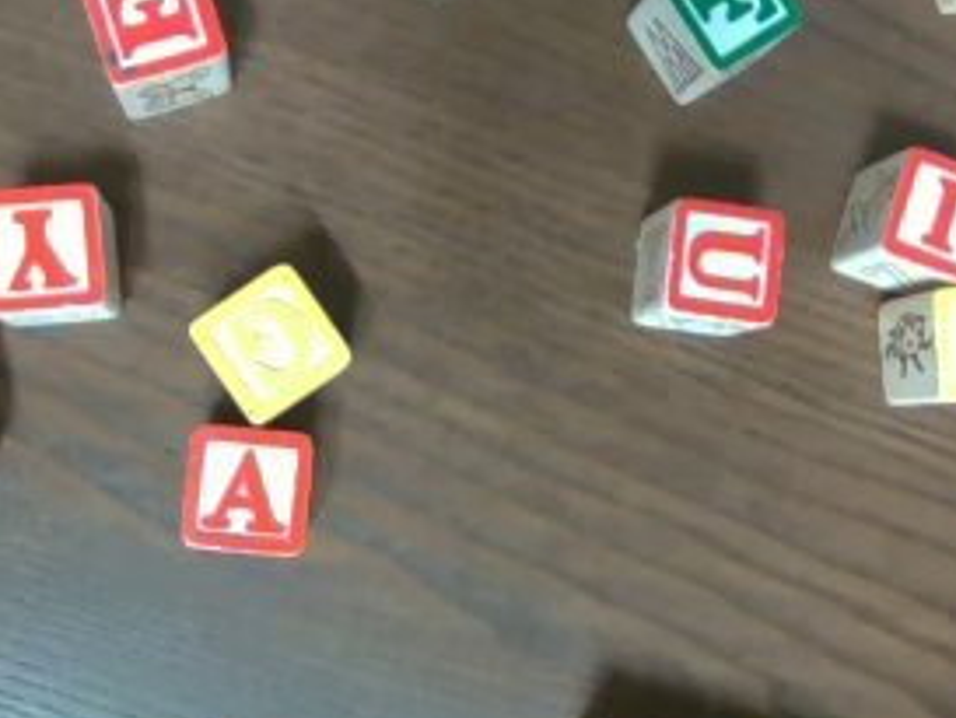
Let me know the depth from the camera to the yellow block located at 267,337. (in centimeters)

Approximately 28.3 centimeters

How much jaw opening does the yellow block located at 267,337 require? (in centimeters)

Approximately 2.9 centimeters

